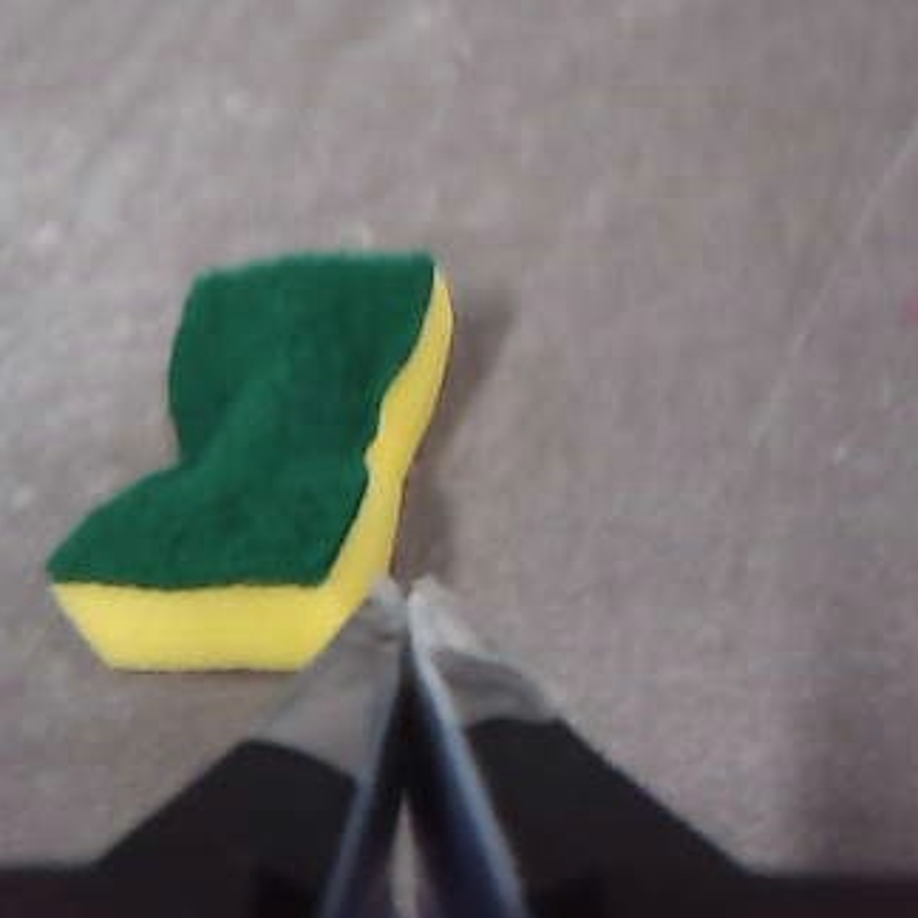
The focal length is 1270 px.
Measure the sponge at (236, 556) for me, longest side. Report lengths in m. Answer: 0.107 meters
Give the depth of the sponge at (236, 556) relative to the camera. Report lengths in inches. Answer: 9.7 inches
